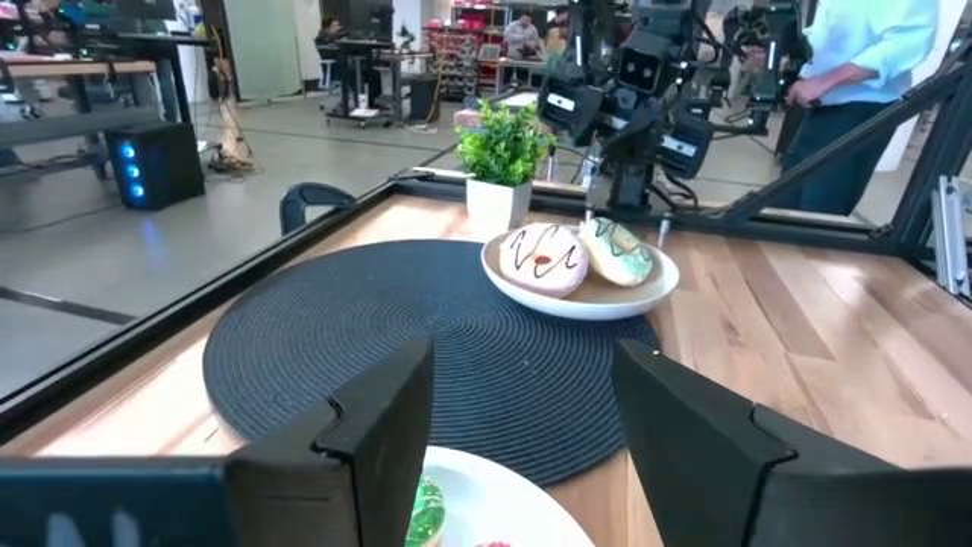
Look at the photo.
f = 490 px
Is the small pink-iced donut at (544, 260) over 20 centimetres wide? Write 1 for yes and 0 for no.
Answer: 0
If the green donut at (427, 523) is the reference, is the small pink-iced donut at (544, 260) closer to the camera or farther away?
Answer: Farther
